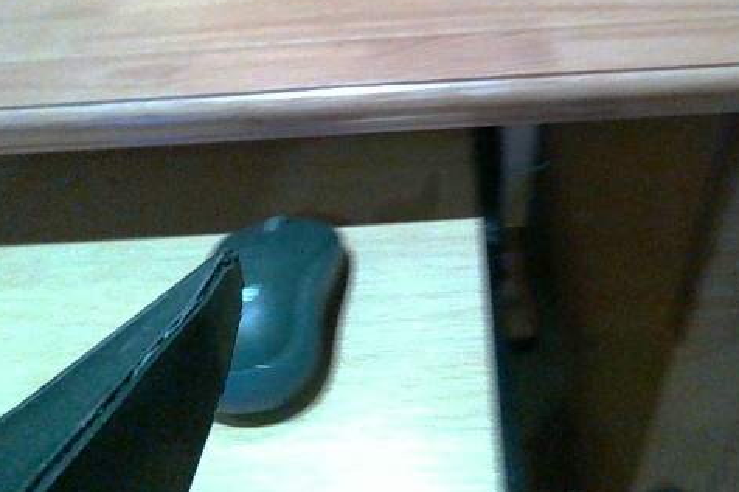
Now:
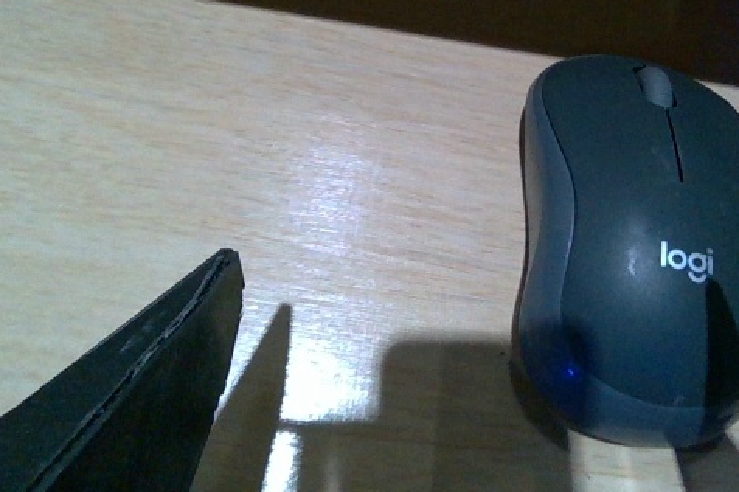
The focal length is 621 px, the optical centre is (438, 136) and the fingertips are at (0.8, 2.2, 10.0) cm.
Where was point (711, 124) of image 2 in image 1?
[297, 233]
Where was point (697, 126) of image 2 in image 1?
[286, 235]
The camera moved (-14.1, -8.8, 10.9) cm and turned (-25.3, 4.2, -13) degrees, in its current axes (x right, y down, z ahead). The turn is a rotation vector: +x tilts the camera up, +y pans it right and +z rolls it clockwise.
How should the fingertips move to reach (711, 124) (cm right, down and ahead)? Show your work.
In image 1: (297, 233)
Lens distortion: small
With the camera's turn undone = (297, 233) rotated by (25.3, -4.2, 13) degrees = (254, -89)
Parallax in x = 254 - 711 = -457 px
Pixels from centre = 254 - 438 = -184 px
Depth = (focal length * move right - pixels from centre * move ahead) / parallax = (621 * (-14.1) - (-184) * 10.9) / (-457) = (-8756.1 - (-2005.6)) / (-457) = -6750.5 / (-457) = 14.8 cm
Right of the camera = (x - centre x) * depth / focal length = (711 - 438) * 14.8 / 621 = 6.5 cm
Down from the camera = (y - centre y) * depth / focal length = (124 - 136) * 14.8 / 621 = -0.3 cm
Offset = (right, down, depth) - fingertips = (6.5, -0.3, 14.8) - (0.8, 2.2, 10.0) = (5.7, -2.5, 4.8) cm
Between the fingers? no
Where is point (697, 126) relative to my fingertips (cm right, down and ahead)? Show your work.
In image 1: (286, 235)
Lens distortion: small
With the camera's turn undone = (286, 235) rotated by (25.3, -4.2, 13) degrees = (242, -89)
Parallax in x = 242 - 697 = -455 px
Pixels from centre = 242 - 438 = -196 px
Depth = (focal length * move right - pixels from centre * move ahead) / parallax = (621 * (-14.1) - (-196) * 10.9) / (-455) = (-8756.1 - (-2136.4)) / (-455) = -6619.7 / (-455) = 14.5 cm
Right of the camera = (x - centre x) * depth / focal length = (697 - 438) * 14.5 / 621 = 6.0 cm
Down from the camera = (y - centre y) * depth / focal length = (126 - 136) * 14.5 / 621 = -0.2 cm
Offset = (right, down, depth) - fingertips = (6.0, -0.2, 14.5) - (0.8, 2.2, 10.0) = (5.2, -2.4, 4.5) cm
Between the fingers? no
